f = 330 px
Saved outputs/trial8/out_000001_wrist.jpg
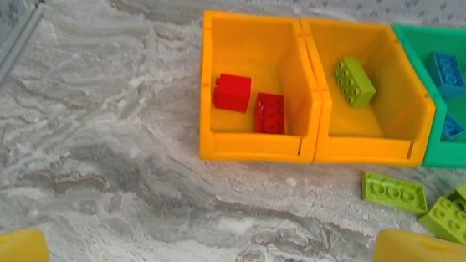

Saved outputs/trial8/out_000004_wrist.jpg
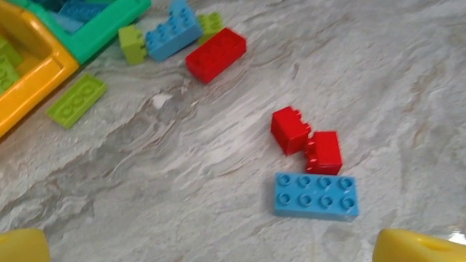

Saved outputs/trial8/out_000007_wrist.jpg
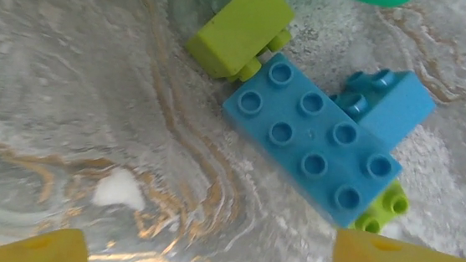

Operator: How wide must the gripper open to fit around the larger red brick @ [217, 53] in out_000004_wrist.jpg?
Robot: Measured across, the larger red brick @ [217, 53] in out_000004_wrist.jpg comes to 0.037 metres.
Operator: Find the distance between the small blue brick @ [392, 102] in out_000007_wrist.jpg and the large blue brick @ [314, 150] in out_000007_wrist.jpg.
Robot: The distance of the small blue brick @ [392, 102] in out_000007_wrist.jpg from the large blue brick @ [314, 150] in out_000007_wrist.jpg is about 0.037 metres.
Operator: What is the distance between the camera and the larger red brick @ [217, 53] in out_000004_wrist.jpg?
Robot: The image puts the larger red brick @ [217, 53] in out_000004_wrist.jpg at a depth of 0.351 metres.
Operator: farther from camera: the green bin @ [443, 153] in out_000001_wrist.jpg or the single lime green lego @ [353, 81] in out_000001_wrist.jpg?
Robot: Comparing the green bin @ [443, 153] in out_000001_wrist.jpg with the single lime green lego @ [353, 81] in out_000001_wrist.jpg, the object at greater depth is the single lime green lego.
